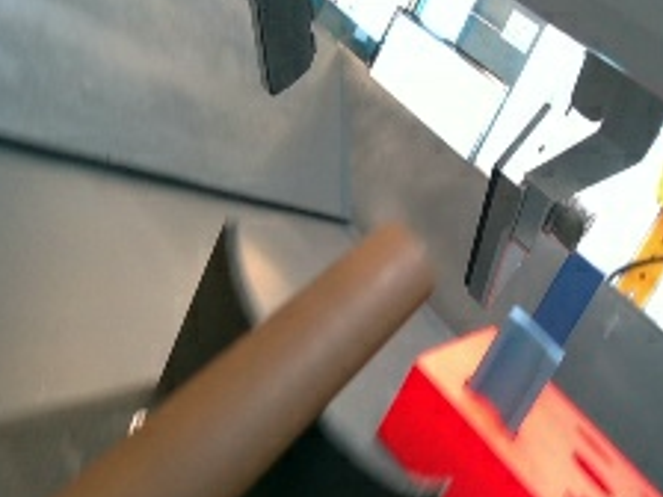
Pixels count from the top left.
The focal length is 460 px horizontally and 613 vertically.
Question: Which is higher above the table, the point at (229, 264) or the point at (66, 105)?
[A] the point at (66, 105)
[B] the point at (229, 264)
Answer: [B] the point at (229, 264)

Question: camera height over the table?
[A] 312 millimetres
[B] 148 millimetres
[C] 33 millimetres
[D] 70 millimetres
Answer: [B] 148 millimetres

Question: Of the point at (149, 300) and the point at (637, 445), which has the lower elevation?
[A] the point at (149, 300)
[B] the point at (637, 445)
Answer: [A] the point at (149, 300)

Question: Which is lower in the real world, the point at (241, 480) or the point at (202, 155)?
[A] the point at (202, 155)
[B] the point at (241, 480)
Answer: [A] the point at (202, 155)

